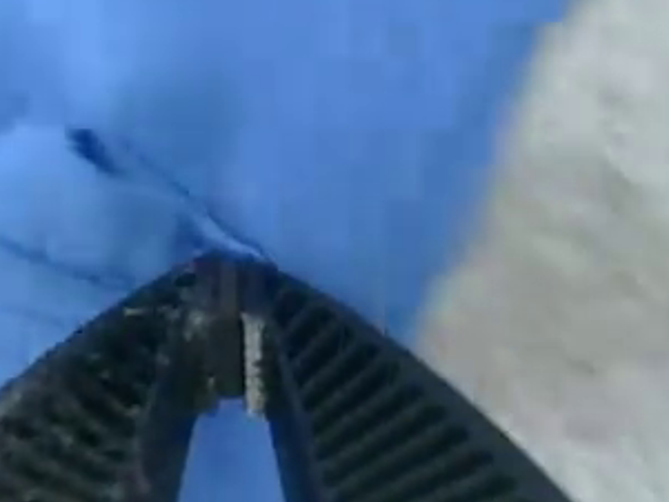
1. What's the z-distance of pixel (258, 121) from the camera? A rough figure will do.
about 12 cm
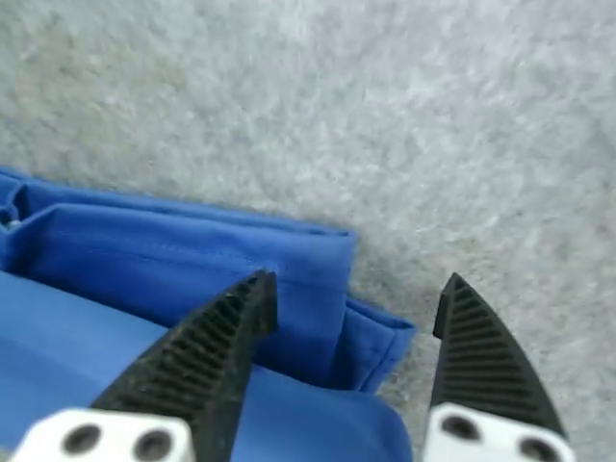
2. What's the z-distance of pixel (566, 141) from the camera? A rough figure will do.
about 13 cm
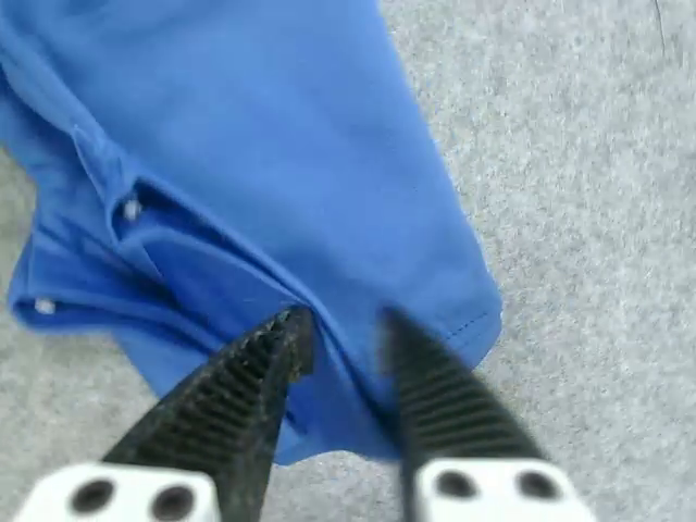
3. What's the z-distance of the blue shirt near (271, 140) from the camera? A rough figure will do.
about 18 cm
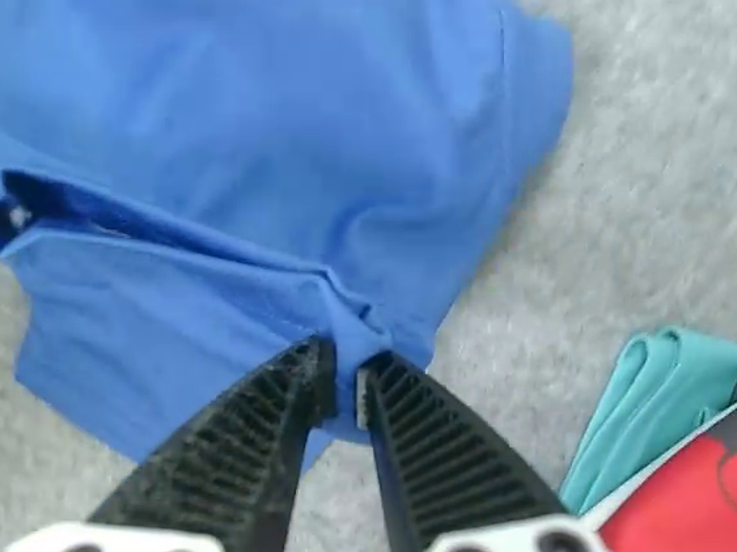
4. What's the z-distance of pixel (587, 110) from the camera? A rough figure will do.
about 21 cm
